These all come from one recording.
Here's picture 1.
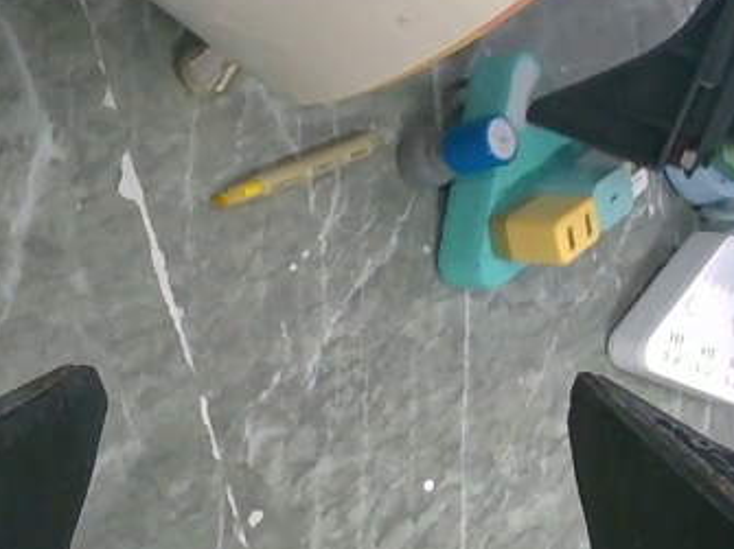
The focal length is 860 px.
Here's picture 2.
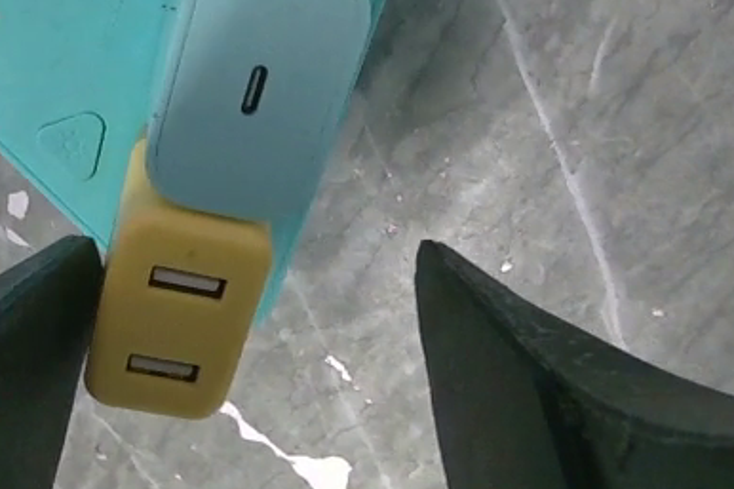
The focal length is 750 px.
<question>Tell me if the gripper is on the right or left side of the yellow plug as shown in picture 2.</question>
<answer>right</answer>
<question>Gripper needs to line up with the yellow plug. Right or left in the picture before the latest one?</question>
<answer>right</answer>
